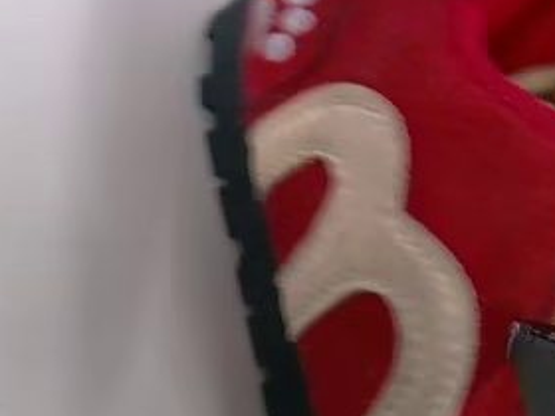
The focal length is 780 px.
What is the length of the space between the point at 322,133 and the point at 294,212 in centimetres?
1.2

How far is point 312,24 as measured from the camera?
0.398 ft

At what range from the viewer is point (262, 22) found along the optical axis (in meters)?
0.12

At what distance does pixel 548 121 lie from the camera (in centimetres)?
10.6

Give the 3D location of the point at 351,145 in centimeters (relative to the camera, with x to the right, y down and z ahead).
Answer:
(1.0, -0.9, 11.6)

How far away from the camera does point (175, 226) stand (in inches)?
5.01

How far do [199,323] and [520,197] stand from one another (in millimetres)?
51

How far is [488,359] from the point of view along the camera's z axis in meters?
0.11

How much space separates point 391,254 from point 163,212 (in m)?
0.04

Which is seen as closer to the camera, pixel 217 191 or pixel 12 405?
pixel 12 405

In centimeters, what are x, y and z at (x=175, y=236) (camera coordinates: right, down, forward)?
(-1.7, 0.5, 12.7)

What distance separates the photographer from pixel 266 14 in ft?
0.41

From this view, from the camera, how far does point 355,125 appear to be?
4.57 inches

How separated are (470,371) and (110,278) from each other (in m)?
0.05

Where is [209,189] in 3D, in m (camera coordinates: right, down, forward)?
(-0.012, -0.003, 0.134)

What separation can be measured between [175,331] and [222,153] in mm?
33

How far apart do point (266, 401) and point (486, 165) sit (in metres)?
0.05

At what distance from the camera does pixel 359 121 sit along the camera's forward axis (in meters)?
0.12

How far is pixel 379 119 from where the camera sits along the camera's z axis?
4.52 inches
